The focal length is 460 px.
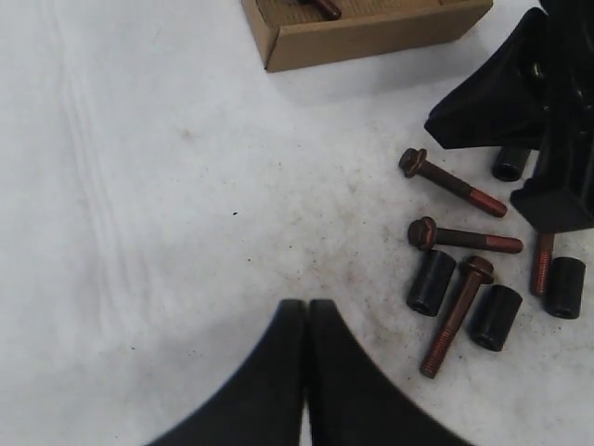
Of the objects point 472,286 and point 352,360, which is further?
point 472,286

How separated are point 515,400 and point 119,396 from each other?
21.0cm

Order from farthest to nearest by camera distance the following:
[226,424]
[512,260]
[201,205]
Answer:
[512,260], [201,205], [226,424]

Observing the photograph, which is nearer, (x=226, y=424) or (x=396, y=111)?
(x=226, y=424)

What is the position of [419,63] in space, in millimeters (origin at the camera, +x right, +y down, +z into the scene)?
(85, -97, 321)

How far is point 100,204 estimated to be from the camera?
240 millimetres

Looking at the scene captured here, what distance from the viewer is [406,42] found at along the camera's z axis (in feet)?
1.02

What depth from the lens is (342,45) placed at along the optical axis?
28.6cm

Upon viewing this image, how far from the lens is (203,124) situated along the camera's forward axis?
0.27 m

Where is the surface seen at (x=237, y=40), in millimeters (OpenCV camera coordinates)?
(-38, -103, 292)

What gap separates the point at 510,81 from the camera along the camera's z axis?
19.9 cm

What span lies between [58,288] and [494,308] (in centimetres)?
22.9

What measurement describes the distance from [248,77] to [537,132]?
6.49 inches

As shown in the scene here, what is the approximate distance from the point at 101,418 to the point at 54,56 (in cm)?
19.3

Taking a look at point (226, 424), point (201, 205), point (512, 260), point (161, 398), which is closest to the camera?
point (226, 424)

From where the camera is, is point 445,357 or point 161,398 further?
point 445,357

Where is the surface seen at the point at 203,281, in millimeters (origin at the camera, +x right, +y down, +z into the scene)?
(-49, 41, 240)

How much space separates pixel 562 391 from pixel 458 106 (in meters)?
0.18

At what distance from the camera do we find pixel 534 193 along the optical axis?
0.17 metres

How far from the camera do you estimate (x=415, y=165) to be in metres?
0.28

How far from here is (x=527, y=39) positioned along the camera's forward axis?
19.2cm

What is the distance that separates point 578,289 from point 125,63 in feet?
0.98

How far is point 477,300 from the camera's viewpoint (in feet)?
0.89
